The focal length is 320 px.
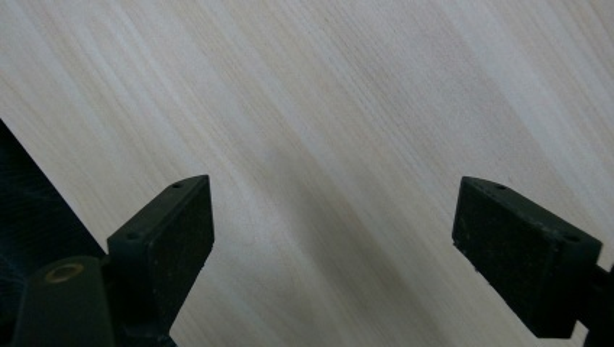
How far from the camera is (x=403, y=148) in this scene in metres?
0.140

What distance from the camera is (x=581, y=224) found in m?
0.139

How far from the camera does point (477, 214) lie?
0.285ft

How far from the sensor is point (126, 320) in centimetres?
6.6

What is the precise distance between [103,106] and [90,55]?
2.4 centimetres

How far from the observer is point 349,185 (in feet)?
0.470

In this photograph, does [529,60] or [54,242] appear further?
[54,242]

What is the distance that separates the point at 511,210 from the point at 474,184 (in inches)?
0.62

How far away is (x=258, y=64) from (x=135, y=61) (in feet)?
0.188

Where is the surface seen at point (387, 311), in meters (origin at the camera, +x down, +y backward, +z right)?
(0.065, -0.148, 0.038)

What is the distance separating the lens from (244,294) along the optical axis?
152 millimetres

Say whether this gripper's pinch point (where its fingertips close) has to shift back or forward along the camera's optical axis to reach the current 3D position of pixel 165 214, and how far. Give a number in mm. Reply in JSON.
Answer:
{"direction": "back", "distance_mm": 40}

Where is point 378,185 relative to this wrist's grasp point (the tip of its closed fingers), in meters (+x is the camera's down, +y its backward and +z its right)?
(-0.001, -0.030, 0.024)

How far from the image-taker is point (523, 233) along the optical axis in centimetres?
7.0

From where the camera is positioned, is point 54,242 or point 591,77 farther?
point 54,242

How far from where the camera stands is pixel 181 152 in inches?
5.77

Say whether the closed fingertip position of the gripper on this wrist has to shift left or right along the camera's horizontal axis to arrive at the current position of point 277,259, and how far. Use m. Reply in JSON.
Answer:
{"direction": "left", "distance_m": 0.023}

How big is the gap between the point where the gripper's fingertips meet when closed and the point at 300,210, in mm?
37

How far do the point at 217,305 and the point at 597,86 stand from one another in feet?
0.644

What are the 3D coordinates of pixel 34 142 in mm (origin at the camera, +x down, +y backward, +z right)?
(-15, -150, -131)

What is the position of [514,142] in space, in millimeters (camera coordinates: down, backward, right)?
(-13, -137, 91)

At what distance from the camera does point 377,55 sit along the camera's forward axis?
0.137 meters

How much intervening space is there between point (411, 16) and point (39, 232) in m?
0.204

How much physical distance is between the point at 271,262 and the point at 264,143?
0.056 meters
